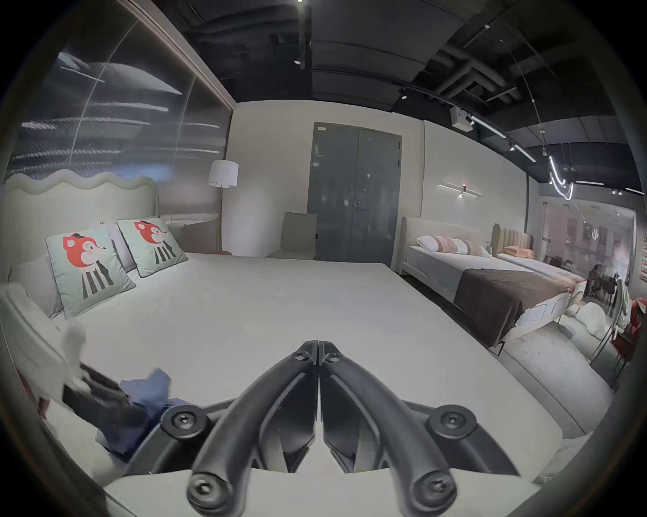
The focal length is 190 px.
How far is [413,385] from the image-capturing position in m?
0.337

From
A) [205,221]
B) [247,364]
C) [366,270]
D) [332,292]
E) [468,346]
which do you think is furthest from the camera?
[205,221]

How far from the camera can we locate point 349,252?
3.047 metres

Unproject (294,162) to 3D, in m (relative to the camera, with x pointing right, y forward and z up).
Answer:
(-0.445, 2.644, 1.478)

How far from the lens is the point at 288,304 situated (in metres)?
0.700

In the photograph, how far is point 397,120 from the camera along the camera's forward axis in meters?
2.554

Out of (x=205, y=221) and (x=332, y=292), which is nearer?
(x=332, y=292)

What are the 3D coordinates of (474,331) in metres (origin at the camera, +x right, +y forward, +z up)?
(1.312, 1.245, -0.619)

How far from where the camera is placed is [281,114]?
7.994 feet

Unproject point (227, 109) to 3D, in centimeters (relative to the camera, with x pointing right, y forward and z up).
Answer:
(-153.7, 220.8, 241.9)

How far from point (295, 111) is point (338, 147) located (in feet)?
3.066

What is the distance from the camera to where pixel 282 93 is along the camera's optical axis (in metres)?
2.333

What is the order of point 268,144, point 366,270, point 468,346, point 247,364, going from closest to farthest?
point 247,364
point 468,346
point 366,270
point 268,144

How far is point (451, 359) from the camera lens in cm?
40.4

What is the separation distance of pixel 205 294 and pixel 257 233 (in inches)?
88.61

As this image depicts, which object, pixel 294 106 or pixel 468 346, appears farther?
pixel 294 106

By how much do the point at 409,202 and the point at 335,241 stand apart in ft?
4.653

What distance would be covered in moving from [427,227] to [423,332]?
2710 mm

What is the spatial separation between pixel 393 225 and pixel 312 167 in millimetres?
1585

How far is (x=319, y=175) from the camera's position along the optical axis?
2.725 metres

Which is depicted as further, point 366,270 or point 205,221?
point 205,221

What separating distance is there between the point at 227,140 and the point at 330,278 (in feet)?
9.646

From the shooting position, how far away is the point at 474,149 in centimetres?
266.5
